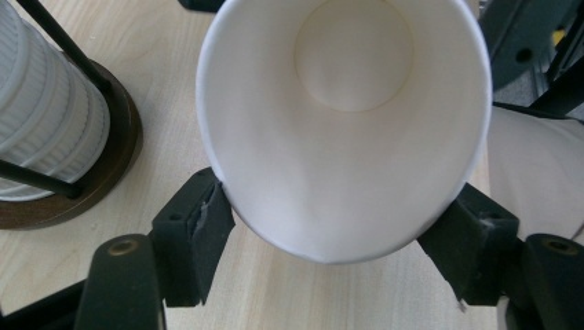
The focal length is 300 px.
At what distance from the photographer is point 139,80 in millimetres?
196

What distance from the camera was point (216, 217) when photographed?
78mm

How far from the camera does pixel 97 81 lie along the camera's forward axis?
6.63 inches

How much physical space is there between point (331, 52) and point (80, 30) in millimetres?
196

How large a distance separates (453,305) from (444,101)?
14.4cm

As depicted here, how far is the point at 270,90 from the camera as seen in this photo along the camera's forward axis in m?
0.095

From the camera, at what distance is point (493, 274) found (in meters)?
0.063

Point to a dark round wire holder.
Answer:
(103,158)

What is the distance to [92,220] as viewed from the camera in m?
0.166

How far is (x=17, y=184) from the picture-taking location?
0.450 ft

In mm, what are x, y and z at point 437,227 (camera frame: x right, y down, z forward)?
(38, 17, 79)

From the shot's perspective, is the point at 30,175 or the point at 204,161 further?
the point at 204,161

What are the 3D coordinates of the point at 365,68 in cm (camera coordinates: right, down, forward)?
(2.5, -3.3, 10.2)

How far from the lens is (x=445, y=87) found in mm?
75

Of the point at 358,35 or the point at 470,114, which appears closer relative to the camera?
the point at 470,114

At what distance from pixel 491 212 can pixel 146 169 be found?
0.566 ft

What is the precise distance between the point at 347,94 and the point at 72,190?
14.7 cm
